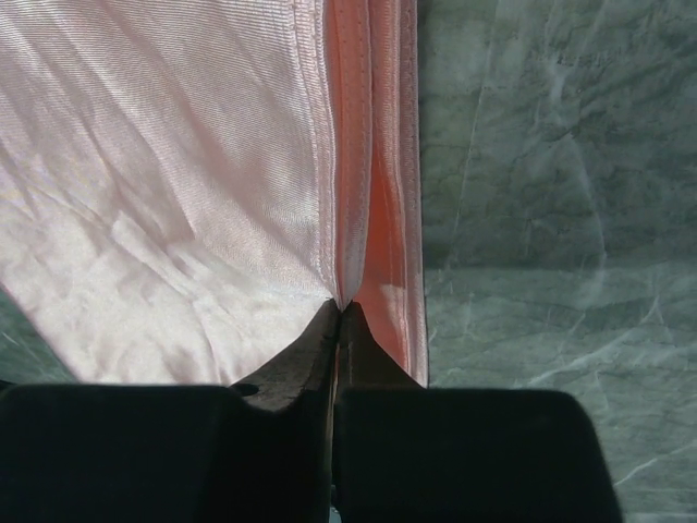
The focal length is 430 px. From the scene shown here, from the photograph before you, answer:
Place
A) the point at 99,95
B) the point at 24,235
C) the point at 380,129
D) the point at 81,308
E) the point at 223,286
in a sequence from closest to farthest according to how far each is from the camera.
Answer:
the point at 380,129 → the point at 99,95 → the point at 223,286 → the point at 24,235 → the point at 81,308

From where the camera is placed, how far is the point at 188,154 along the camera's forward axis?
0.15m

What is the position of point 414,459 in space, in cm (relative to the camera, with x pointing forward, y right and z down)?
(3.1, 0.4, 1.4)

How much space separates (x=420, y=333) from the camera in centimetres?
17.7

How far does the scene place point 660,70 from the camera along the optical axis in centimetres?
9.0

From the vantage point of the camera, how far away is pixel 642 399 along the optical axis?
16.7 cm

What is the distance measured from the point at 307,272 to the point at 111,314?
17.1 centimetres

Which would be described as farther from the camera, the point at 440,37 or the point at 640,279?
the point at 640,279

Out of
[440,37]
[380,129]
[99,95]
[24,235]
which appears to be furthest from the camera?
[24,235]

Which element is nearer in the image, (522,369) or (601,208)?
(601,208)

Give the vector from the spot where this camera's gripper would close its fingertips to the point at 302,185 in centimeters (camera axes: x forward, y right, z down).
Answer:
(-0.7, -1.3, -4.3)

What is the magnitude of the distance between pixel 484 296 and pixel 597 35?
0.292ft

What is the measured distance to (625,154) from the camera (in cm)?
10.4

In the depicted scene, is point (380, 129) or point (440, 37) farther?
point (380, 129)

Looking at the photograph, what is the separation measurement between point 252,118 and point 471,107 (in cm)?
6.5

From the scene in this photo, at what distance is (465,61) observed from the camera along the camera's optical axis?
100 millimetres

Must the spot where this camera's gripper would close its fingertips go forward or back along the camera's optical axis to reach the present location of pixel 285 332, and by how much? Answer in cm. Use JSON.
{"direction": "forward", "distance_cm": 6.2}

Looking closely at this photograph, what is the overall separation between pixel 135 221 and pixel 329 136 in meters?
0.12

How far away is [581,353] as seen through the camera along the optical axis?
6.27 inches

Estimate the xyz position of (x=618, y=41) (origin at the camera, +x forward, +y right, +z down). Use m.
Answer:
(0.088, 0.055, -0.045)

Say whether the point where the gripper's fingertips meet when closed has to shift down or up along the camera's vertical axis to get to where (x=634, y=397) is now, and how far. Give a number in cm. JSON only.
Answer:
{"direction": "down", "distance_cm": 3.6}

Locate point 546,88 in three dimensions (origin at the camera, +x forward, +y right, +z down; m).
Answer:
(0.099, 0.044, -0.040)

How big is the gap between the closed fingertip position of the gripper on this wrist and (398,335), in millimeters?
39

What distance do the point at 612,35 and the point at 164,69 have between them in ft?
0.39

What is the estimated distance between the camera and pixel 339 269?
148mm

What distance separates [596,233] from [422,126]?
0.06 m

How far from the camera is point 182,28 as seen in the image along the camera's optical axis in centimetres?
11.6
